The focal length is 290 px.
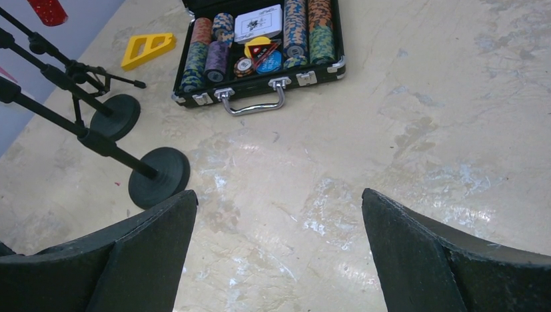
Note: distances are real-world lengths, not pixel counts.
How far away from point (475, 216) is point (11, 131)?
37.66 inches

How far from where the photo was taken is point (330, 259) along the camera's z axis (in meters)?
0.342

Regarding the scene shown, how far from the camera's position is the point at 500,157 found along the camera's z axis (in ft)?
1.091

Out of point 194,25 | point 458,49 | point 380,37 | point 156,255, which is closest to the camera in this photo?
point 156,255

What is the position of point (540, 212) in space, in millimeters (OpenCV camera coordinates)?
(280, 59, 297)

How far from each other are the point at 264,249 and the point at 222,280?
0.225 ft

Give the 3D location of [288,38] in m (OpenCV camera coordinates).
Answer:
(0.022, -0.189, 0.468)

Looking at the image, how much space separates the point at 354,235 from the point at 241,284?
154 millimetres

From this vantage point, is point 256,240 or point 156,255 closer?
point 156,255

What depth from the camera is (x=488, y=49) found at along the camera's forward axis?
40.1cm

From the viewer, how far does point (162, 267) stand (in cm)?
10.6

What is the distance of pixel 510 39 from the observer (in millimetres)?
397

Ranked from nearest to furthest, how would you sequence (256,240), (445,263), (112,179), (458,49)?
(445,263)
(256,240)
(458,49)
(112,179)

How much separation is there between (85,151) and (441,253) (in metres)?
0.653

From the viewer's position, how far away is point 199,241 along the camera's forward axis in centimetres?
40.7

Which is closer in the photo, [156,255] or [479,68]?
[156,255]

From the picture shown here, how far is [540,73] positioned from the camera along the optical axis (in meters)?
0.362

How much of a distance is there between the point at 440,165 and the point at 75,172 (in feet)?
2.041

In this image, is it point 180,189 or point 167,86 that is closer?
point 180,189

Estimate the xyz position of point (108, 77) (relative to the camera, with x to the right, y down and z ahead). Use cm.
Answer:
(-33.0, -15.6, 57.6)

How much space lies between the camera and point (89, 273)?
0.213 feet

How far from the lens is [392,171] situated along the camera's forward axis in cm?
36.6

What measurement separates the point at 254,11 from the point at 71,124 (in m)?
0.382
